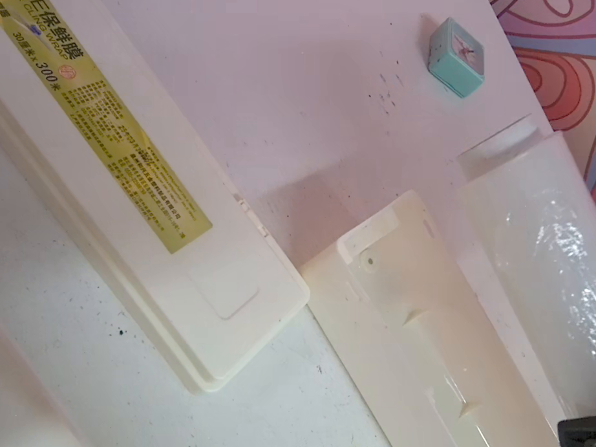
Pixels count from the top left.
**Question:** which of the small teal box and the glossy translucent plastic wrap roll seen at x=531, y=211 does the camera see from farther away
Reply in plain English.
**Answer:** It's the small teal box.

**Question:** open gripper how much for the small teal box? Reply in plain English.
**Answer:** Just about 73 mm.

